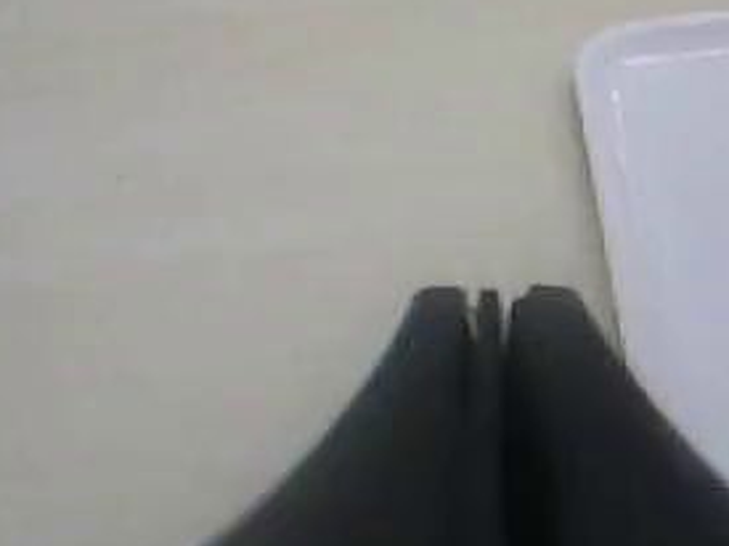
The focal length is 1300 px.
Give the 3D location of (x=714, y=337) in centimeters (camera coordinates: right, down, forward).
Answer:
(10.1, 1.9, 37.5)

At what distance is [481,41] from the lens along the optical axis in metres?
0.52

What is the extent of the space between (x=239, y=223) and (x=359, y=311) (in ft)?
0.22

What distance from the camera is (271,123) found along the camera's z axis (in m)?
0.50

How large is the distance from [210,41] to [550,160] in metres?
0.18

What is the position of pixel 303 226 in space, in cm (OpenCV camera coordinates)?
(-2.1, -1.6, 44.9)

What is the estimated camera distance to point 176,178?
48.5cm

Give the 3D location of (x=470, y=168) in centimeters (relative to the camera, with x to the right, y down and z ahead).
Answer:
(3.7, -3.7, 46.0)

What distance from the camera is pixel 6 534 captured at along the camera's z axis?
0.37 m

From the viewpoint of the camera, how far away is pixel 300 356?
402 millimetres

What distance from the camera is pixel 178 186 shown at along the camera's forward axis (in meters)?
0.48

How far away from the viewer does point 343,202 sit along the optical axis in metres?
0.45

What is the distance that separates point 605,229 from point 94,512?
0.17m

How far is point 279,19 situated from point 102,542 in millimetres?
270

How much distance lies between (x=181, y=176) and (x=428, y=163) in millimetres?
91

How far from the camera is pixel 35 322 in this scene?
437 mm

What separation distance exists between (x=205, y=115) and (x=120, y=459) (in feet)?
0.56

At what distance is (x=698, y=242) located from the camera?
0.41 metres
